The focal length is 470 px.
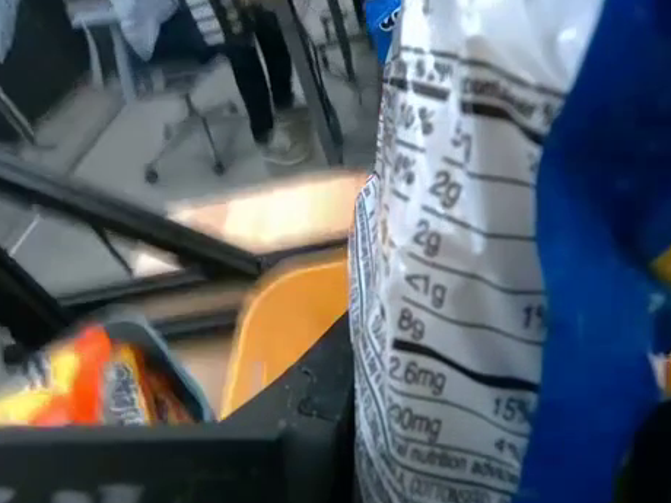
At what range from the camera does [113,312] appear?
16.15 inches

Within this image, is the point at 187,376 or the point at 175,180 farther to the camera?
the point at 175,180

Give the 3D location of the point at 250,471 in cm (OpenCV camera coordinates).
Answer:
(-0.6, 1.6, 3.5)

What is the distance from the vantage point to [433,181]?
5.8cm

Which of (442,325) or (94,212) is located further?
(94,212)

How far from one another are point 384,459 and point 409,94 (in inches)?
1.92

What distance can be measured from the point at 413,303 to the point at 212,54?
71.38 inches

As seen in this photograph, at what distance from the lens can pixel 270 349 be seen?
0.28 meters

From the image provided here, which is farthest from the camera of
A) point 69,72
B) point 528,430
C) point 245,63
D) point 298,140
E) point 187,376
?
point 69,72

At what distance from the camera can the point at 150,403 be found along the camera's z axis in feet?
0.91

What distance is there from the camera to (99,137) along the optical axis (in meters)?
2.84

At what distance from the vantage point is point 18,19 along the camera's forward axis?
305.7 centimetres

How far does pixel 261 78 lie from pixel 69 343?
5.537 ft

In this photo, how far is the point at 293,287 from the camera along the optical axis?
0.941ft

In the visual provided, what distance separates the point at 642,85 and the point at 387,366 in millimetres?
44

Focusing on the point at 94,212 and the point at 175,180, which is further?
the point at 175,180

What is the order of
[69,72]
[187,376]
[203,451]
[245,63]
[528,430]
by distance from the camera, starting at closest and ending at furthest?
[203,451] → [528,430] → [187,376] → [245,63] → [69,72]

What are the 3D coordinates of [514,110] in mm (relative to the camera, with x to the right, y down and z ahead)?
(21, -16, 53)

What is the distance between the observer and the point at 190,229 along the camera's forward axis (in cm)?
32.6

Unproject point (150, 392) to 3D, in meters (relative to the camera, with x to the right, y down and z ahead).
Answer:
(-0.107, 0.083, 0.287)

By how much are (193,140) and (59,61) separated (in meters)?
1.61

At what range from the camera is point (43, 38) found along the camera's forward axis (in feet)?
10.58
